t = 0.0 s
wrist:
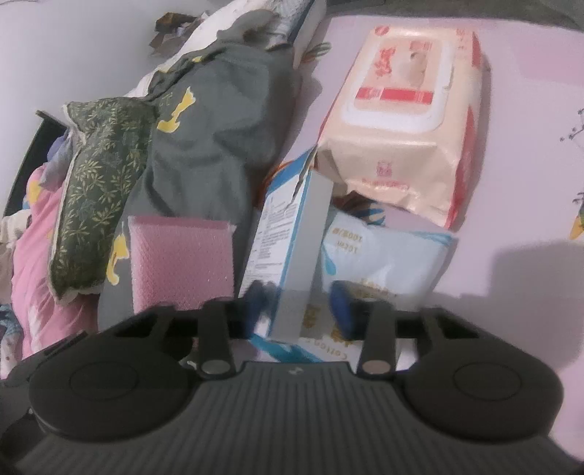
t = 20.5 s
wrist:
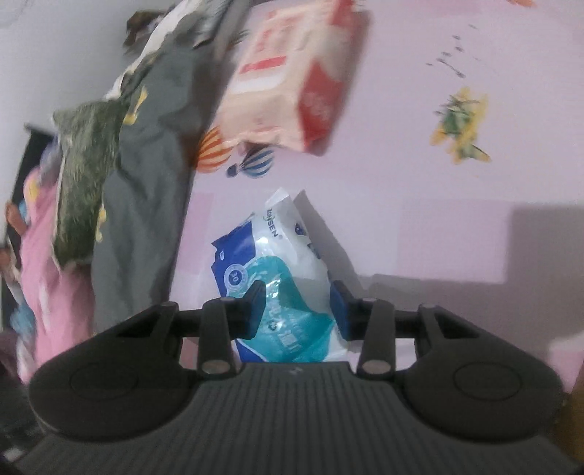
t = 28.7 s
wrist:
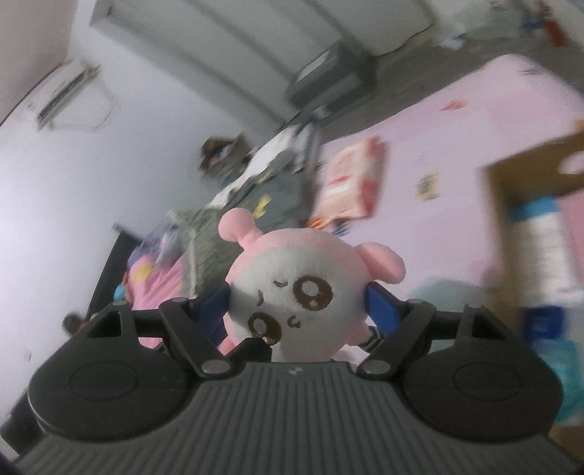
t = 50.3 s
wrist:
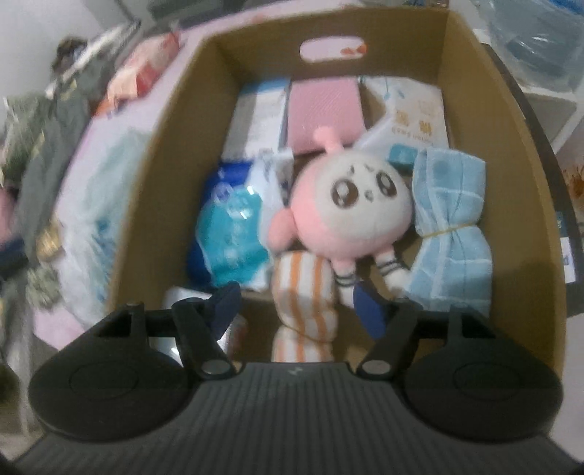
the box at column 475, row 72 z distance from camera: 17.7 cm
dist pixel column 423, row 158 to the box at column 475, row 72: 10.5 cm
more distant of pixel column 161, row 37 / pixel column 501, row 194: pixel column 161, row 37
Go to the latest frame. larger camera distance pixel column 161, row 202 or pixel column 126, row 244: pixel column 161, row 202
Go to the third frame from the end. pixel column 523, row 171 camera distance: 13.8 cm
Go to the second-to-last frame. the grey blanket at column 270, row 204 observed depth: 69.3 cm
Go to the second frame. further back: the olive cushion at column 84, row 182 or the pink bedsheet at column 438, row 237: the olive cushion
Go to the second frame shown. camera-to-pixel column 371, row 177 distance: 20.4 cm
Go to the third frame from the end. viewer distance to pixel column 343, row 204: 21.3 cm
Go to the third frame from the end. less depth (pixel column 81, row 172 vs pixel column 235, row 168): pixel column 235, row 168
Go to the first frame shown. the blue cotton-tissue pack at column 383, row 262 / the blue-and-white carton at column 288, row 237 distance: 5.9 cm
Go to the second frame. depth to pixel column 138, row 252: 29.1 cm
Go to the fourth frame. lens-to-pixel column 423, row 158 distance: 19.4 cm
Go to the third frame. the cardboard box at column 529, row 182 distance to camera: 24.1 cm
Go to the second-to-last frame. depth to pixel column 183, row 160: 294.4 cm
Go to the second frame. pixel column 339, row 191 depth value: 21.7 cm
